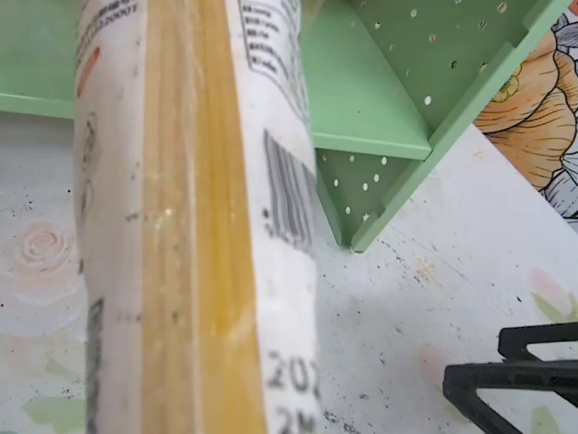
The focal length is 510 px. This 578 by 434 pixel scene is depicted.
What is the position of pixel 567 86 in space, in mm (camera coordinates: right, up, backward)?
(337, 156, -685)

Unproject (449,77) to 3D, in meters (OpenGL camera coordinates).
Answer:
(0.106, 0.092, -0.366)

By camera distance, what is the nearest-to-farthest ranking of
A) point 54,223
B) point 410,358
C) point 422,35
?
point 54,223, point 422,35, point 410,358

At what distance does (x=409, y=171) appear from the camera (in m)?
0.383

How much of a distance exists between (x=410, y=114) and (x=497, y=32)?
0.075m

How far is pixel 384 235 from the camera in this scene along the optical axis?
19.43 inches

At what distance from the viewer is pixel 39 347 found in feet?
0.963

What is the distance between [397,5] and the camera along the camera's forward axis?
41.3 cm

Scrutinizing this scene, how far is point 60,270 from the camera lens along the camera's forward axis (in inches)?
12.87

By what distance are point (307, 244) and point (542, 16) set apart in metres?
0.276

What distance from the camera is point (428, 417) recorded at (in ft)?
1.301

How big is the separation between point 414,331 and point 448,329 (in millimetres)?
36

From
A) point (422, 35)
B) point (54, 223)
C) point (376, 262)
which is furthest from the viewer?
point (376, 262)

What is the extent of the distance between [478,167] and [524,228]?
83 mm

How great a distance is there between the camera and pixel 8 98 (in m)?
0.230

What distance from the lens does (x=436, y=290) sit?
1.577 ft

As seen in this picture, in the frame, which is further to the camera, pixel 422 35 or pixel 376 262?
pixel 376 262

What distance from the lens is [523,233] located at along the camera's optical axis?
59.5cm

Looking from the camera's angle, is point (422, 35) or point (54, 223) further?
point (422, 35)

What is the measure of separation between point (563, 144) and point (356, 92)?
1.453 feet

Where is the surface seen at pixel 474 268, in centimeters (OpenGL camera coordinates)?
(16.8, -4.1, -52.3)

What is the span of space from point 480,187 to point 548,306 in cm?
13.9

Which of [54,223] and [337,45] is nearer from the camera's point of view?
[54,223]
